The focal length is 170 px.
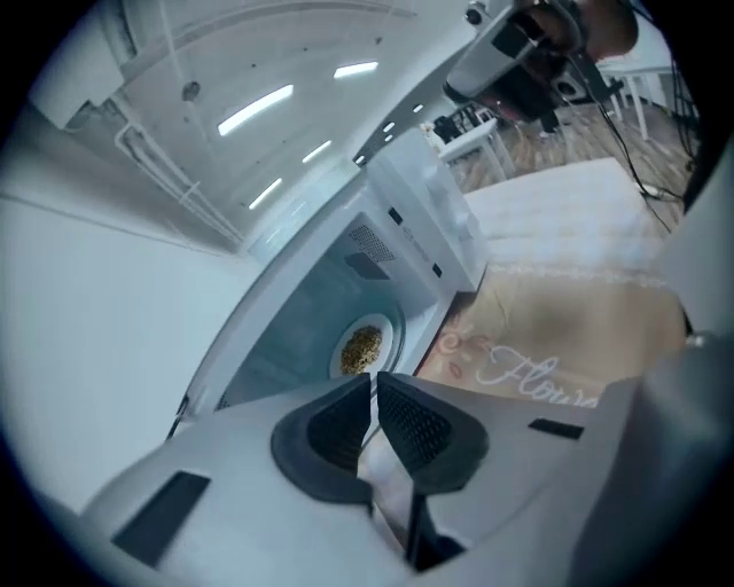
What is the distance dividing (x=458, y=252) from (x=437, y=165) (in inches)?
4.77

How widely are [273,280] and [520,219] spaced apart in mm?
443

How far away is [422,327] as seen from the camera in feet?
0.833

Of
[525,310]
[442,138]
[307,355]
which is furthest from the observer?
[442,138]

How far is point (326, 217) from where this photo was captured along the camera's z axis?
15.9 centimetres

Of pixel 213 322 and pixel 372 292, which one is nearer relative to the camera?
pixel 372 292

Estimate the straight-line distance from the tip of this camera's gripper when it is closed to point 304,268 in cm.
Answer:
11.1

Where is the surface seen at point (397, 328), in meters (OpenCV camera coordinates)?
(0.047, 0.062, 0.284)

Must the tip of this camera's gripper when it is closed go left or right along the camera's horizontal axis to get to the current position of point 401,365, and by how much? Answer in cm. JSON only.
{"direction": "right", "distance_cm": 3.9}

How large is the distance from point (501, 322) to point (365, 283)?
0.913ft

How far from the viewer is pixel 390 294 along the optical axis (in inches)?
13.24

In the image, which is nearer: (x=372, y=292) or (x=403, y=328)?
(x=403, y=328)

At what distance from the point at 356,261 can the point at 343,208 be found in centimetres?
16.0

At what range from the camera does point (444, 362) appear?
23.9 cm

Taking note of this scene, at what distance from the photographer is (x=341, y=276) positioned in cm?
42.7

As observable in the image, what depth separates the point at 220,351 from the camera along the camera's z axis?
12.3cm

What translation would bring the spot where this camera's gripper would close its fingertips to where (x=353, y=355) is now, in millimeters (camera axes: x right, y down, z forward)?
(-38, 71, 213)

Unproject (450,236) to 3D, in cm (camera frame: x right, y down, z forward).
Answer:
(10.6, -7.2, 21.0)

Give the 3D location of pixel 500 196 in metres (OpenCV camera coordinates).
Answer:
(0.352, -0.256, 0.364)

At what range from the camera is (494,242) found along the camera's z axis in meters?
0.301

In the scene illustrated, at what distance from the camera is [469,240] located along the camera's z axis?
0.772 ft

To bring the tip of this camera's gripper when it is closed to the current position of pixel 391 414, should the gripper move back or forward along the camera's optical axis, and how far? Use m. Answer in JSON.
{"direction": "back", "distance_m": 0.022}

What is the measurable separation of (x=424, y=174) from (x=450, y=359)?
9.98 inches

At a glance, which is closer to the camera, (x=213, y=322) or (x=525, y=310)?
(x=525, y=310)

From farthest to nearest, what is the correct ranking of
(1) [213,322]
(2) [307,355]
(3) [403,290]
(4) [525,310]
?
(1) [213,322] > (2) [307,355] > (3) [403,290] > (4) [525,310]

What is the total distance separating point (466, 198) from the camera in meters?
0.485

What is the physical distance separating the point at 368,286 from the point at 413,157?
0.899 feet
